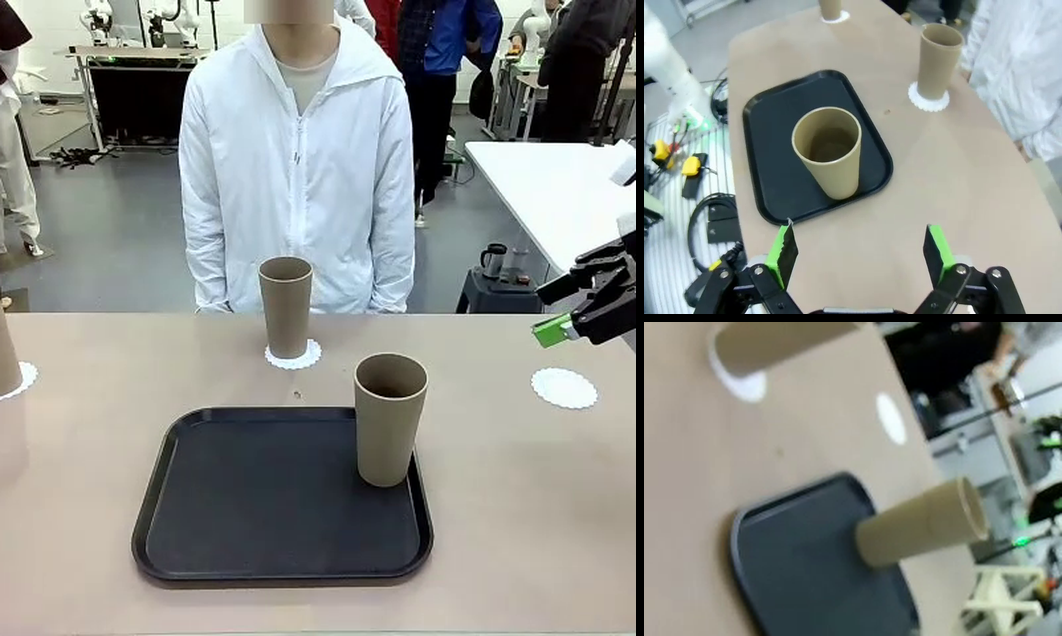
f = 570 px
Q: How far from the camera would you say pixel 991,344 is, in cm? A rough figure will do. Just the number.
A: 237
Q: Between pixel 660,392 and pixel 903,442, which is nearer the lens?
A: pixel 660,392
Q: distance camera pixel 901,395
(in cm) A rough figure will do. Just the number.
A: 117
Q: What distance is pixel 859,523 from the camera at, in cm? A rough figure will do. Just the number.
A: 78
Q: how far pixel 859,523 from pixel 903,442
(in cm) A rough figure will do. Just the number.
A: 33
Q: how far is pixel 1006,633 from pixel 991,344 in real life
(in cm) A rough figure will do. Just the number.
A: 120
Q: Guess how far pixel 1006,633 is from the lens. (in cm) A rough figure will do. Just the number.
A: 209
